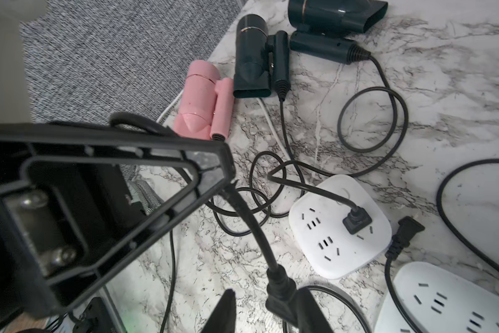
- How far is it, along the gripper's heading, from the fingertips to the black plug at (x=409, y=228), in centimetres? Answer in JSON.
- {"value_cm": 11.7}
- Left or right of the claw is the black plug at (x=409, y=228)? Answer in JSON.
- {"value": "right"}
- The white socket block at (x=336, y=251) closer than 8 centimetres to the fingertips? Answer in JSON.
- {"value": false}
